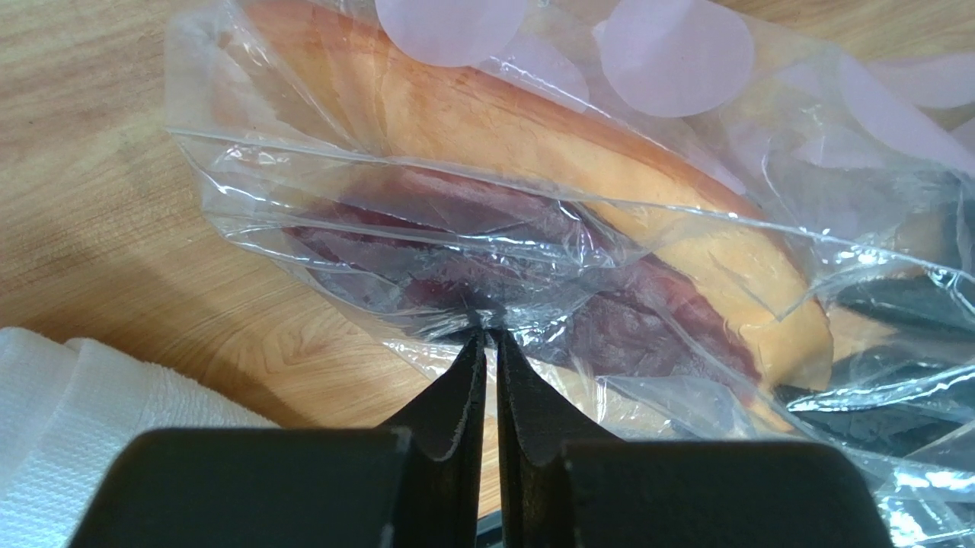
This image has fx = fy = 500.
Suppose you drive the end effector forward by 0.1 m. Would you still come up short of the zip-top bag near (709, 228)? No.
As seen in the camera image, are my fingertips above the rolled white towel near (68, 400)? Yes.
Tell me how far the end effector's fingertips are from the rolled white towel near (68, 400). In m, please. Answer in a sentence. The Euclidean distance from the gripper fingertips to the rolled white towel near (68, 400) is 0.101 m.
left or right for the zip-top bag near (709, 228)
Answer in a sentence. In this image, the zip-top bag near (709, 228) sits on the gripper's right.
